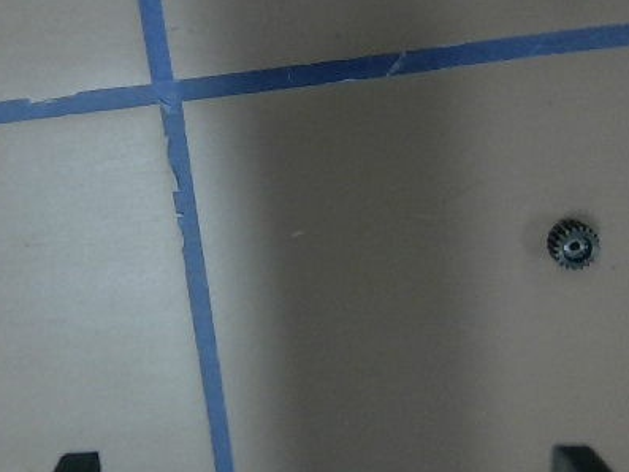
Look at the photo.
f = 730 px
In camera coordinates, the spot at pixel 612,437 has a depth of 39 centimetres.
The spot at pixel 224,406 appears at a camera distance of 38 centimetres.
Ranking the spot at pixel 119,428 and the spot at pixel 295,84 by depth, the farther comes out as the spot at pixel 119,428.
